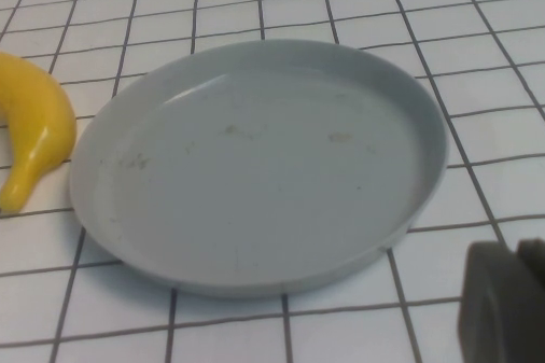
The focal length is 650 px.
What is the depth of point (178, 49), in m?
0.44
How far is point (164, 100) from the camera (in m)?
0.39
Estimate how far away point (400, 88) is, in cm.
35.7
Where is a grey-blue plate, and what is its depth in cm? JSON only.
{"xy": [259, 169], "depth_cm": 33.9}
